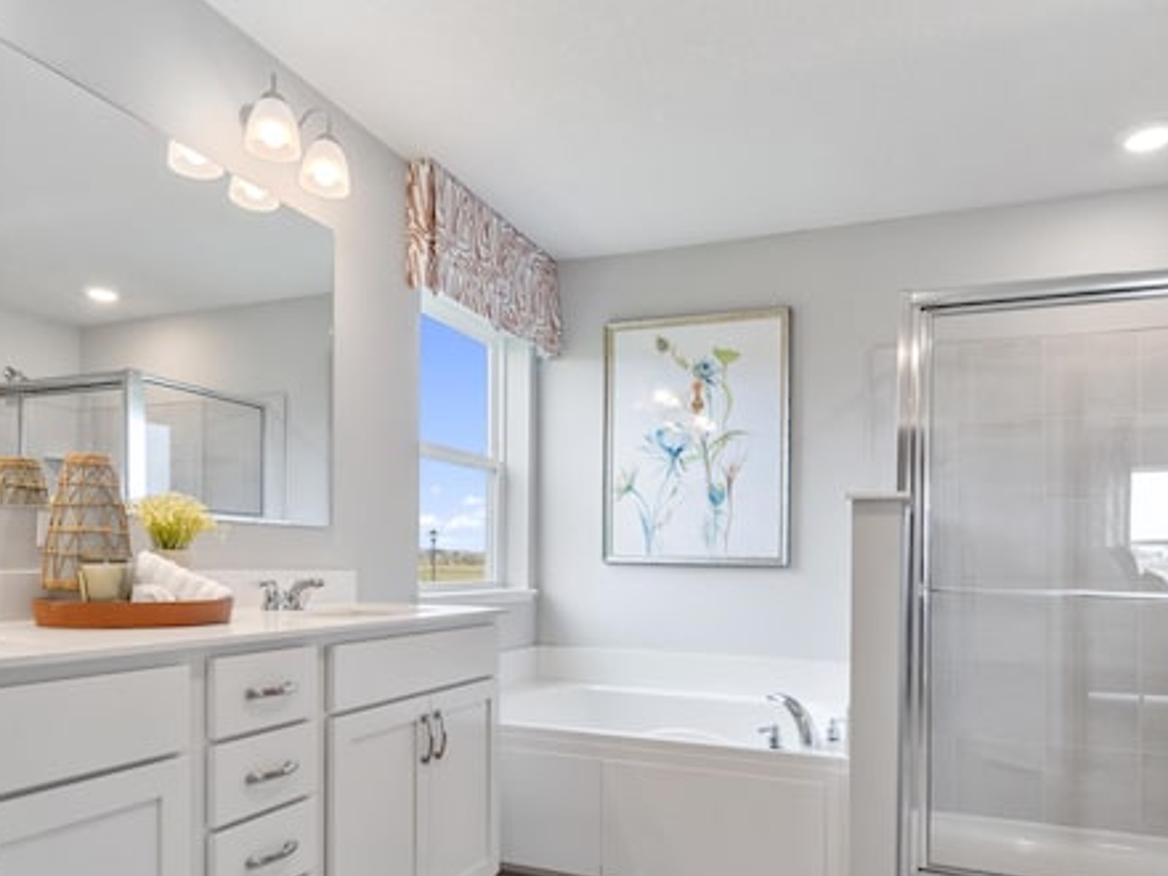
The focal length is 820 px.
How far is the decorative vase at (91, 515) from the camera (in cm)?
168.7
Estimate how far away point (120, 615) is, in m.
1.587
